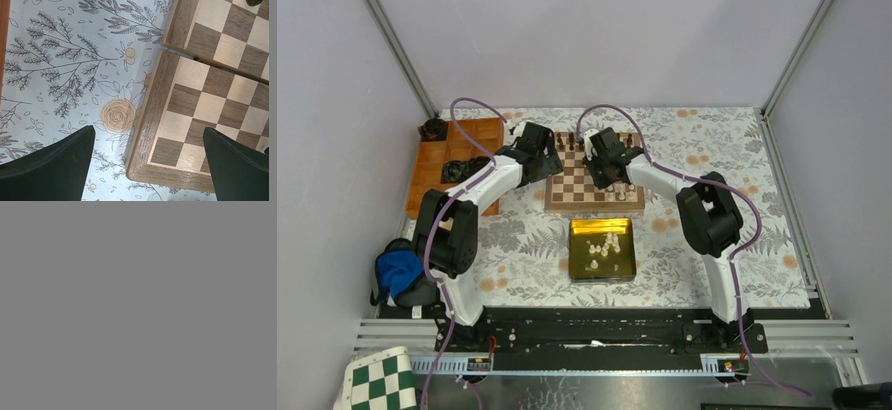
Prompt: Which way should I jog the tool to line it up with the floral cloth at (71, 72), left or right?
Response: left

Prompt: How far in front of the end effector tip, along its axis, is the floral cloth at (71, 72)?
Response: 7.9 centimetres

